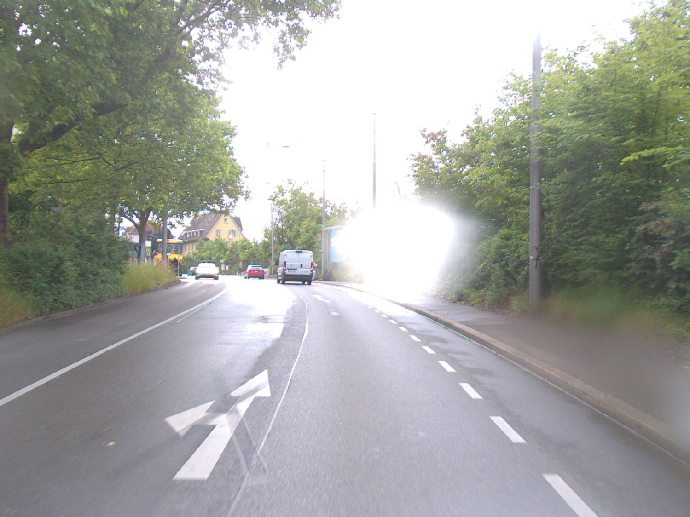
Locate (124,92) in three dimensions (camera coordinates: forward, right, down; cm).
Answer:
(2221, -657, -471)

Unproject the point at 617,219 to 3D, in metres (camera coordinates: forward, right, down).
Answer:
(15.61, 5.73, -0.78)

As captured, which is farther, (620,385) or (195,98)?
(195,98)

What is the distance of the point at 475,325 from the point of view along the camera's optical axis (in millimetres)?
15866

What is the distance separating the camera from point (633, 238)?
1324 centimetres

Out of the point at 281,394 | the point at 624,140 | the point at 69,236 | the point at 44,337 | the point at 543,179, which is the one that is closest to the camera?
the point at 281,394

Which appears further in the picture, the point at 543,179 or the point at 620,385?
the point at 543,179

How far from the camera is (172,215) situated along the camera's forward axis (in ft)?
137

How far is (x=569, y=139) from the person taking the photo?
16137 mm

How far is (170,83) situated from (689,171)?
581 inches

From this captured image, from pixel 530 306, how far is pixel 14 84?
13.1 metres

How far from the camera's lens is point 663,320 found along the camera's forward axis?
11.4m

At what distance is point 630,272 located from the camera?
13479 millimetres

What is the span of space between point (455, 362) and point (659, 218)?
14.0ft

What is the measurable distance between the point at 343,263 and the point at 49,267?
1630 inches

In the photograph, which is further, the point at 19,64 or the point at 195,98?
the point at 195,98

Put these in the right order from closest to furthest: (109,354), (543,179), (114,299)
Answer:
(109,354), (543,179), (114,299)

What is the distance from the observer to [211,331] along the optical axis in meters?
14.8

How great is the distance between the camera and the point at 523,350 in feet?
38.3

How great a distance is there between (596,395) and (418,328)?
8571 mm

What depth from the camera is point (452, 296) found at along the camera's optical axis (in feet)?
87.7

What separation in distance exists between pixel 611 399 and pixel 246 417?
148 inches

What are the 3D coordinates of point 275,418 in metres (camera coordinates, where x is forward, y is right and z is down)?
(7.00, -0.65, 1.44)
